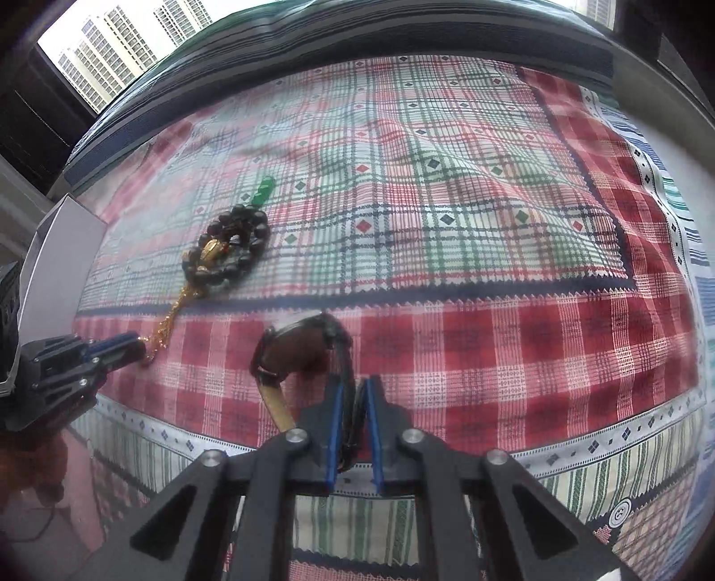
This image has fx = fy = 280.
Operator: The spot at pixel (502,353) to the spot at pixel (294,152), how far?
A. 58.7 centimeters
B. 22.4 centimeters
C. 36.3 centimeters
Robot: B.
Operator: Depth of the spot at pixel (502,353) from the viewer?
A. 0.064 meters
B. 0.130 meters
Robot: B.
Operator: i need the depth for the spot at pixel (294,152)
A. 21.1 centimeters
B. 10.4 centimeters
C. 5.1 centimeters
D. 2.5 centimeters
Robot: A.
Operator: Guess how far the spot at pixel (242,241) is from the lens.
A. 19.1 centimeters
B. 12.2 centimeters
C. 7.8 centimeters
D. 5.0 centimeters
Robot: A.
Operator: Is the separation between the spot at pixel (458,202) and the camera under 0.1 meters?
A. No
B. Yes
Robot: A.
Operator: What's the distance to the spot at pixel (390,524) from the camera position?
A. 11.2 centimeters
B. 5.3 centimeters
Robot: A.
